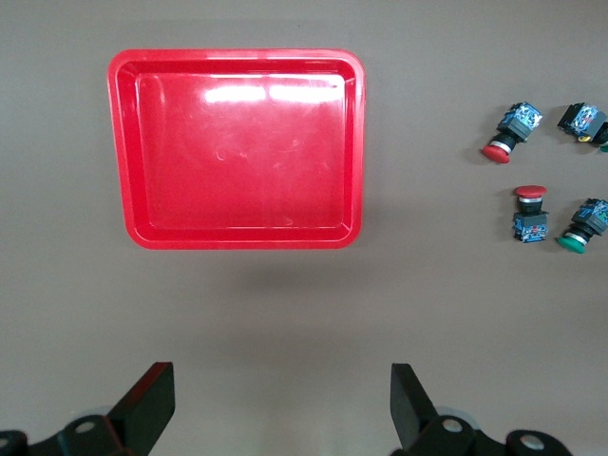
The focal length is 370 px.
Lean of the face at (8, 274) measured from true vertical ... 90 degrees
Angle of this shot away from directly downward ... 14 degrees
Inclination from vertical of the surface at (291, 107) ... 90 degrees
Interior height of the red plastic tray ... 3 centimeters
